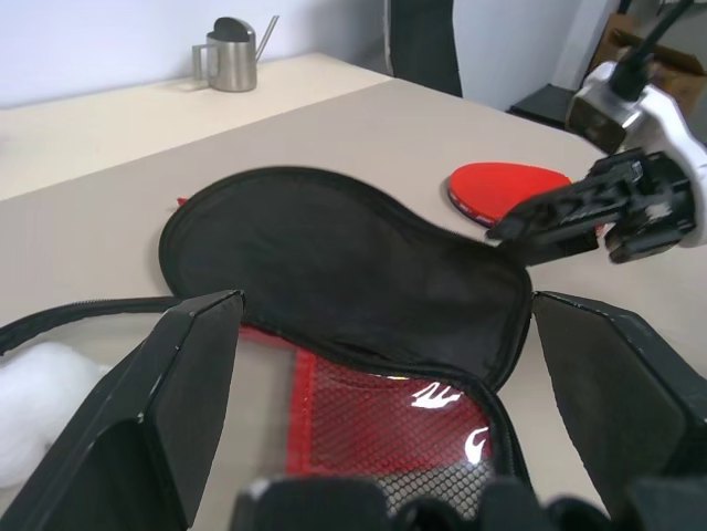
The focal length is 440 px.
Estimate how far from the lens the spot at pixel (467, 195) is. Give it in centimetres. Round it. 46cm from the camera.
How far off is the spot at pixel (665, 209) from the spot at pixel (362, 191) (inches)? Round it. My estimate is 10in.
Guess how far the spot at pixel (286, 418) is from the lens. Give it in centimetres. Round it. Maybe 23cm.
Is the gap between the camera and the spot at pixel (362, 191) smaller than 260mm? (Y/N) N
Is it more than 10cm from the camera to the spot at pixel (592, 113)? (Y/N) Y
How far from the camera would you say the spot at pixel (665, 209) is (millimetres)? The camera is 253mm from the spot at pixel (665, 209).
